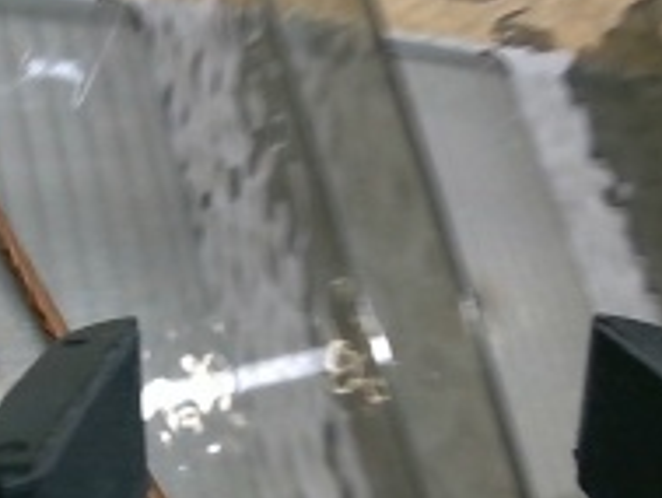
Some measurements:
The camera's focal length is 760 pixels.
(1) The point at (362, 222) — depth in centimetres?
Solution: 23.3
(2) The point at (313, 33) — depth in centimetres?
Solution: 25.3
(3) The point at (295, 489) — depth in centimetres?
Solution: 20.5
(4) The thin brown chopstick at (8, 250) — depth in centimetres?
Solution: 21.5
(5) The point at (26, 26) — depth in centimetres?
Solution: 25.5
(6) The point at (68, 278) — depth in centimetres?
Solution: 22.3
(7) Find the distance between the point at (446, 436) and the camera. (in centimetres)
Solution: 20.1
